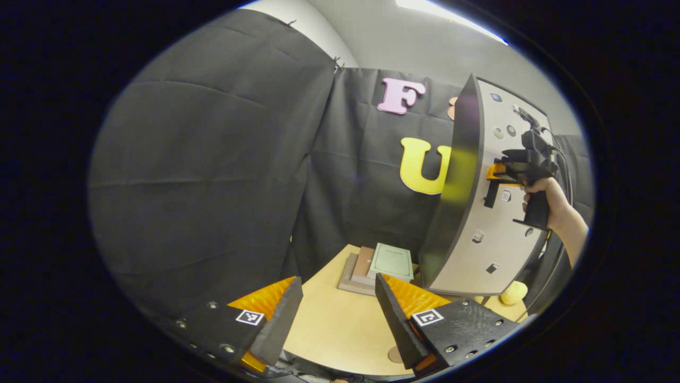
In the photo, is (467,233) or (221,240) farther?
(221,240)

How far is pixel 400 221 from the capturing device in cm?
91.0

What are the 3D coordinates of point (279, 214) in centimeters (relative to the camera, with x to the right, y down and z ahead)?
(-32.7, 12.8, 87.9)

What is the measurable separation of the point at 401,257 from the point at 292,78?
3.889ft

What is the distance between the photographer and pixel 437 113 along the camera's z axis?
810 millimetres

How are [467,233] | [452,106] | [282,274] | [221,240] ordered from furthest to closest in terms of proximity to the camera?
[282,274], [452,106], [221,240], [467,233]

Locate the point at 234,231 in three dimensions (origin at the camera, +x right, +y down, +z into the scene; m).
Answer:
(-0.492, 0.198, 0.668)

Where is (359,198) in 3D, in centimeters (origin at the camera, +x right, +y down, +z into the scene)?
(12.0, 2.8, 96.5)

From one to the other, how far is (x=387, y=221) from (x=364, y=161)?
1.334ft

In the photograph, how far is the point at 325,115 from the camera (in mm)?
976

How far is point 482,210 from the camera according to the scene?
0.352m

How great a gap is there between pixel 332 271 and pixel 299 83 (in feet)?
3.707

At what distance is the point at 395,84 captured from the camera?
866 mm

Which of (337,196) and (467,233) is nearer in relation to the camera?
(467,233)

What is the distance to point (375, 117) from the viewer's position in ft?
3.012

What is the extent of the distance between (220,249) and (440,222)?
97.9cm

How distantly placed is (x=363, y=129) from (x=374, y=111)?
159 mm

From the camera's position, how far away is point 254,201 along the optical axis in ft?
2.424

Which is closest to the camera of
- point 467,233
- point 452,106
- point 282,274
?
point 467,233

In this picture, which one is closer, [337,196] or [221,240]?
[221,240]

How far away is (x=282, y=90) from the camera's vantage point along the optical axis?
685mm

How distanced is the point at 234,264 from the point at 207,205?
38.7cm

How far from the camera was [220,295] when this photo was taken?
0.596 meters
